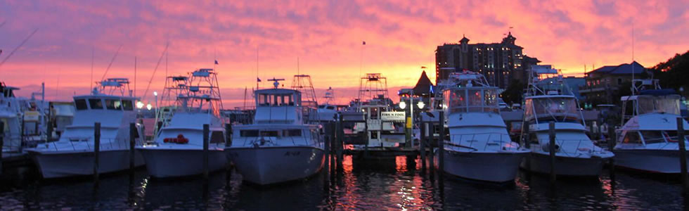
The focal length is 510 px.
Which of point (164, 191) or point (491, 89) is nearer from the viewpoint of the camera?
point (164, 191)

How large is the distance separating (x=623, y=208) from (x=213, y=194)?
16845mm

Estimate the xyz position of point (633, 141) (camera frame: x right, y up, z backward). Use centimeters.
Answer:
(1654, -207, -2898)

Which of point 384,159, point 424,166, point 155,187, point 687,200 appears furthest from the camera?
point 384,159

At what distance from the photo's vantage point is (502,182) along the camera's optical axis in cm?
2320

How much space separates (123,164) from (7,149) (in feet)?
22.2

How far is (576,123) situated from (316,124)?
14.3m

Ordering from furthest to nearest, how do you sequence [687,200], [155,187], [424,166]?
[424,166] > [155,187] > [687,200]

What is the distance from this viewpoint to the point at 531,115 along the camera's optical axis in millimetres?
30203

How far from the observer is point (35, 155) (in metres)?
25.2

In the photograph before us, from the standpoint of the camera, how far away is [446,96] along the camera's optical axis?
31.0 metres

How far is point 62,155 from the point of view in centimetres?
2522

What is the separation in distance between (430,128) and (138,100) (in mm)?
19009

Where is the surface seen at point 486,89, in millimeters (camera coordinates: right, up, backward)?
(8101, 900, -28844)

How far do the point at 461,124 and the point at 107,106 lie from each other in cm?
2035

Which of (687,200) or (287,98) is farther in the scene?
(287,98)

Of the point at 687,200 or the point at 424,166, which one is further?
the point at 424,166

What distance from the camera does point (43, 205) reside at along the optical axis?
20297 millimetres

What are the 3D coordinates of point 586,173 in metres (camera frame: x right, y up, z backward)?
(11.91, -3.35, -25.00)

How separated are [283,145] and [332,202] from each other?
16.1ft

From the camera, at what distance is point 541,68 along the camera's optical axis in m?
33.1

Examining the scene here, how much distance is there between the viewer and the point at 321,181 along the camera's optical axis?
86.1 ft

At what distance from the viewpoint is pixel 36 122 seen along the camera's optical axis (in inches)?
1420
